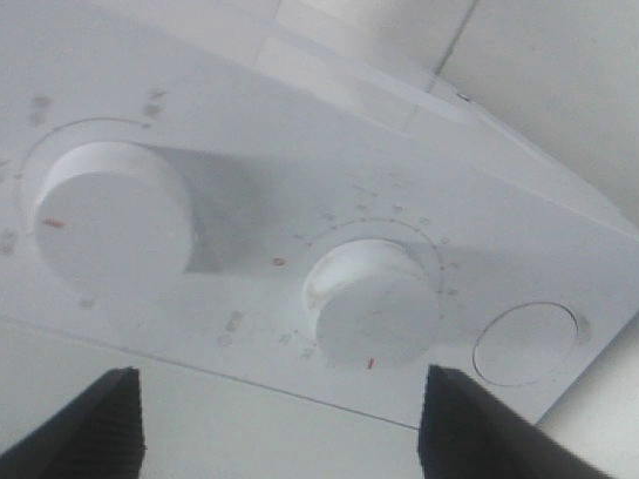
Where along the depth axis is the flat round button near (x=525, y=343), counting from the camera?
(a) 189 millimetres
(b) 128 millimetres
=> (a) 189 millimetres
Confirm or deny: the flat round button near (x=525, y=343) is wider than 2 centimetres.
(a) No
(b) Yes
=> (b) Yes
